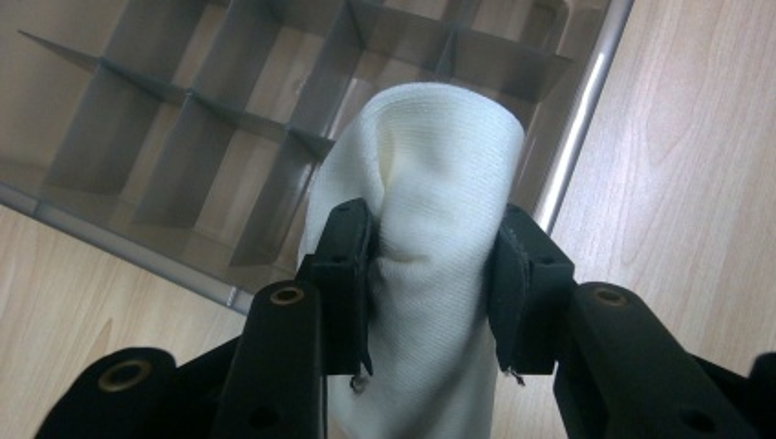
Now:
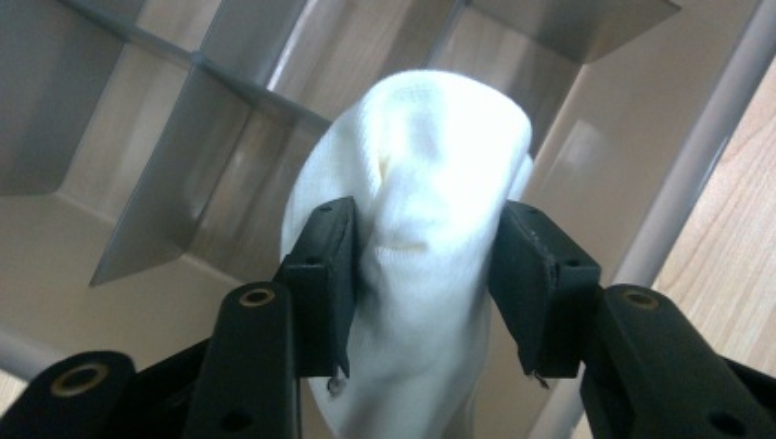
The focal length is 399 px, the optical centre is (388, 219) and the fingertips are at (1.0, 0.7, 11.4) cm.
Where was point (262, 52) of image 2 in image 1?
[323, 119]
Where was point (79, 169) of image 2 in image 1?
[206, 213]
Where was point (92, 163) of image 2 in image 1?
[214, 209]
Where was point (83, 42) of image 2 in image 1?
[212, 131]
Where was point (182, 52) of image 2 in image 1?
[276, 124]
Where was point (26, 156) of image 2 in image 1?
[179, 203]
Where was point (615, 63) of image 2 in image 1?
[555, 98]
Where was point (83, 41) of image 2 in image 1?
[212, 130]
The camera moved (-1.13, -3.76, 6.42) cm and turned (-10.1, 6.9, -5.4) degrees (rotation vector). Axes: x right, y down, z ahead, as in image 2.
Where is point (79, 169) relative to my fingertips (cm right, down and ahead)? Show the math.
Same point in image 1: (206, 213)
Lens distortion: small
With the camera's turn undone = (206, 213) rotated by (10.1, -6.9, 5.4) degrees = (144, 118)
Parallax in x = 144 - 79 = 65 px
Pixels from centre = 144 - 388 = -244 px
Depth = (focal length × move right - pixels from centre × move ahead) / parallax = (399 × (-1.13) - (-244) × 6.42) / 65 = (-450.87 - (-1566.48)) / 65 = 1115.61 / 65 = 17.2 cm
Right of the camera ≈ -13.5 cm
Down from the camera ≈ -2.2 cm
From the fingertips = (right, down, depth) - fingertips = (-13.5, -2.2, 17.2) - (1.0, 0.7, 11.4) = (-14.5, -2.9, 5.8) cm
Between the fingers? no
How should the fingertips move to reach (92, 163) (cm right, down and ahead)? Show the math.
Same point in image 1: (214, 209)
Lens distortion: small
With the camera's turn undone = (214, 209) rotated by (10.1, -6.9, 5.4) degrees = (153, 114)
Parallax in x = 153 - 92 = 61 px
Pixels from centre = 153 - 388 = -235 px
Depth = (focal length × move right - pixels from centre × move ahead) / parallax = (399 × (-1.13) - (-235) × 6.42) / 61 = (-450.87 - (-1508.7)) / 61 = 1057.83 / 61 = 17.3 cm
Right of the camera ≈ -13.0 cm
Down from the camera ≈ -2.5 cm
From the fingertips = (right, down, depth) - fingertips = (-13.0, -2.5, 17.3) - (1.0, 0.7, 11.4) = (-14.0, -3.2, 5.9) cm
Between the fingers? no
